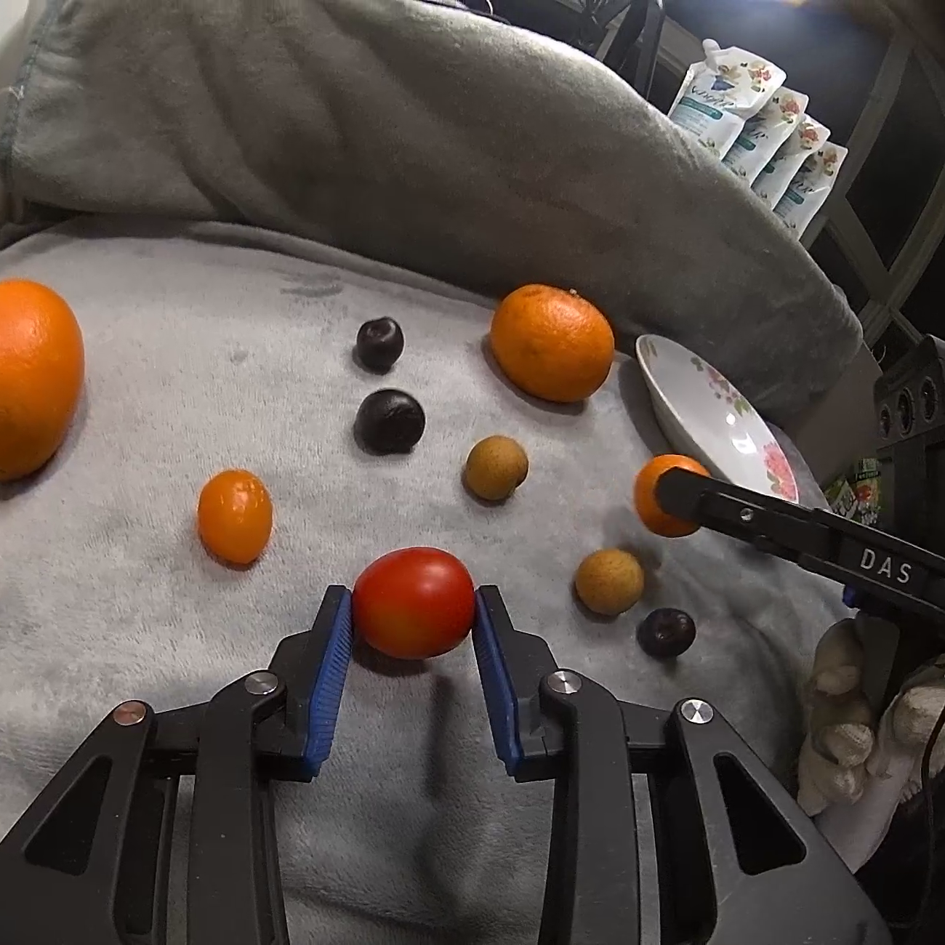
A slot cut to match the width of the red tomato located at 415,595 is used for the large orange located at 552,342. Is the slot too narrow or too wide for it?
too narrow

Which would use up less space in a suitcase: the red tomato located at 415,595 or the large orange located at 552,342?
the red tomato

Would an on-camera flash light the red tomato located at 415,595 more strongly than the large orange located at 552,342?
yes

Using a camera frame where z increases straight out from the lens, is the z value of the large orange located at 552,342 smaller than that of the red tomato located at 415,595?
no

